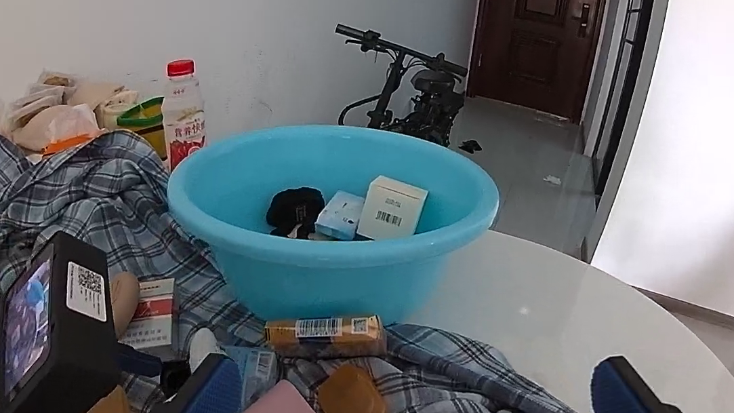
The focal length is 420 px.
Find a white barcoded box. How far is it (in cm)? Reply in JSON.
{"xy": [390, 212], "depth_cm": 42.9}
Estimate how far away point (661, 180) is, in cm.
135.5
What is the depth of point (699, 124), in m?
1.194
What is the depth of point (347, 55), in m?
1.753
